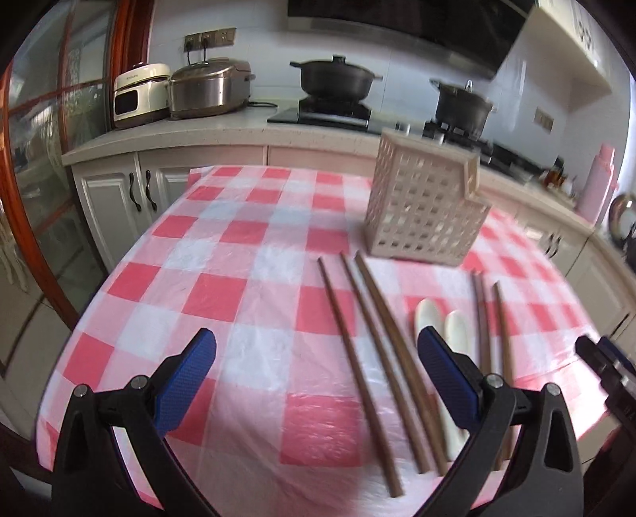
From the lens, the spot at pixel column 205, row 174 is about 19.4in away.
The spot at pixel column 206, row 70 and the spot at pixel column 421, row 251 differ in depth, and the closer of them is the spot at pixel column 421, row 251.
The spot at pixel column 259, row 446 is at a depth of 5.2in.
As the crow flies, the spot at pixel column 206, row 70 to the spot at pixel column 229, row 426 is 33.0in.
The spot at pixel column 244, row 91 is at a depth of 27.5in.
